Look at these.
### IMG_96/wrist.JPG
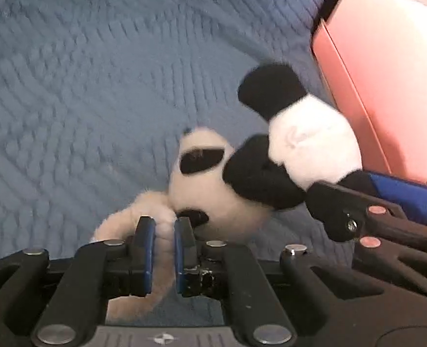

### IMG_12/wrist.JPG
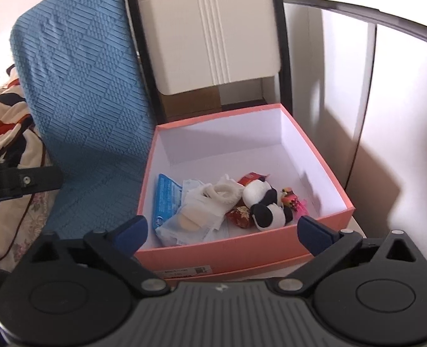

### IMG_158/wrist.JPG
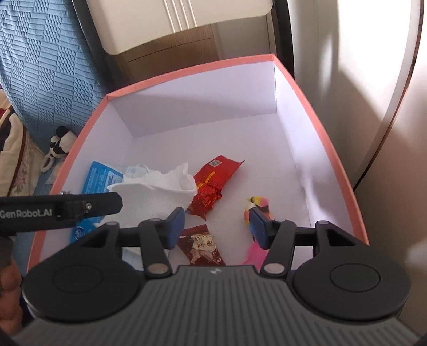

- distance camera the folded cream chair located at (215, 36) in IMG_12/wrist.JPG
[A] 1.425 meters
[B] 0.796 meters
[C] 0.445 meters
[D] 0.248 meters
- C
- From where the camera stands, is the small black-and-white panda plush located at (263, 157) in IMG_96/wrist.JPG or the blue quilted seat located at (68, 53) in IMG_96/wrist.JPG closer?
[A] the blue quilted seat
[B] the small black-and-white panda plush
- B
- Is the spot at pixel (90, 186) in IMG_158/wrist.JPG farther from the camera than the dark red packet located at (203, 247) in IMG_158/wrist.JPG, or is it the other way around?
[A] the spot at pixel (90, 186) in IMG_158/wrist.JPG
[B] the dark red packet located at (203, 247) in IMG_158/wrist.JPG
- A
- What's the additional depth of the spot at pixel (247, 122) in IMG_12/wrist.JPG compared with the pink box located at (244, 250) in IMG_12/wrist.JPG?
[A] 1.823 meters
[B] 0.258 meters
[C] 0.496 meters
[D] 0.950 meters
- B
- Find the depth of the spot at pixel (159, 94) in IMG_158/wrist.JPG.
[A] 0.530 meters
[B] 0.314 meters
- B
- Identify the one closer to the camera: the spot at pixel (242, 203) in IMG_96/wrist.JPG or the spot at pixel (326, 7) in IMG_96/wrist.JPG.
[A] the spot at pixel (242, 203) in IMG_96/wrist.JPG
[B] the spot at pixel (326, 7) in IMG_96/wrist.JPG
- A
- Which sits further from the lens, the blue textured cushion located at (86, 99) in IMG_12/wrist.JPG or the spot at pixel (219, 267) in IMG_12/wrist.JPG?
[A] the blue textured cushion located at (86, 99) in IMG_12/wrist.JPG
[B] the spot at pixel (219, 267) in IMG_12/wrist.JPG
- A
